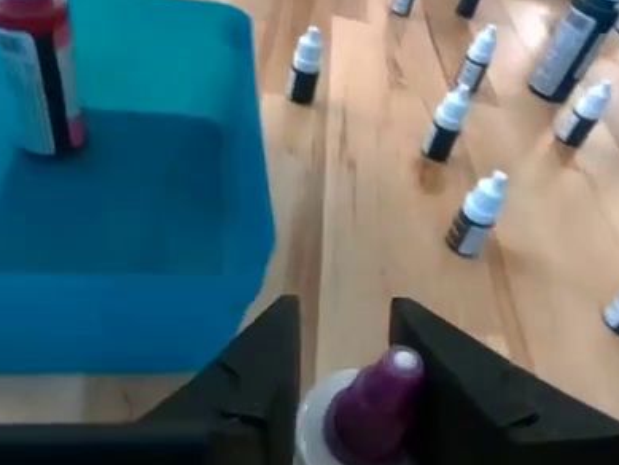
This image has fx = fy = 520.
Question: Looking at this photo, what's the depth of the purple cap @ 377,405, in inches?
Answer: Estimated at 3.2 inches.

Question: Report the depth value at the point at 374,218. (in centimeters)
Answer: I'd say 27.9 centimeters.

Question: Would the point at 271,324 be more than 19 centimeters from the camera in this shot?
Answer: nope

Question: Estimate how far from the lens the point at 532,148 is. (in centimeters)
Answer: I'd say 36.0 centimeters.

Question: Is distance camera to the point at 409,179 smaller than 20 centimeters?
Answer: nope

